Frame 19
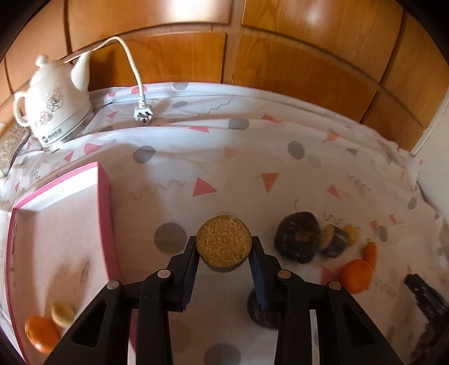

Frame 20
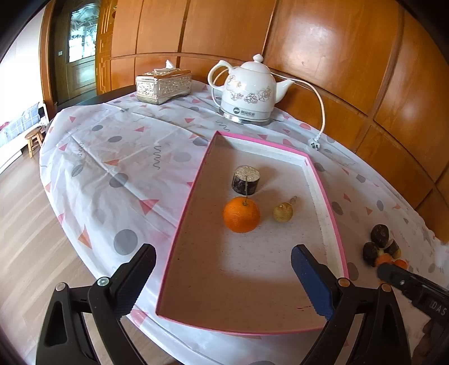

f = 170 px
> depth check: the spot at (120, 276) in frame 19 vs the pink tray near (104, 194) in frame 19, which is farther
The farther one is the pink tray near (104, 194) in frame 19.
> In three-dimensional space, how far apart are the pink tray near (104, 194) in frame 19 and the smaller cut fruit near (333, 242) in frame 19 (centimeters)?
Somewhere around 23.6 cm.
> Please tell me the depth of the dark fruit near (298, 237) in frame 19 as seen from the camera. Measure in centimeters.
About 14.4 cm.
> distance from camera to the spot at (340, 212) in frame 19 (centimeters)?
The spot at (340, 212) in frame 19 sits about 19.5 cm away.
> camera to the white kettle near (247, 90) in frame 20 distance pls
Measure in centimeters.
About 36.2 cm from the camera.
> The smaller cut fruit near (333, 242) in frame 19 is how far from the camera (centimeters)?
Approximately 14.2 cm.
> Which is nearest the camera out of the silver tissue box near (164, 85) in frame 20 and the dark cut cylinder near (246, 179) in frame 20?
The dark cut cylinder is the nearer one.
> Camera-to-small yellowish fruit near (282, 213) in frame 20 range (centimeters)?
It's 19.9 cm away.
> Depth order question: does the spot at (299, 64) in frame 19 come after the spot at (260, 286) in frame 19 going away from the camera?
Yes.
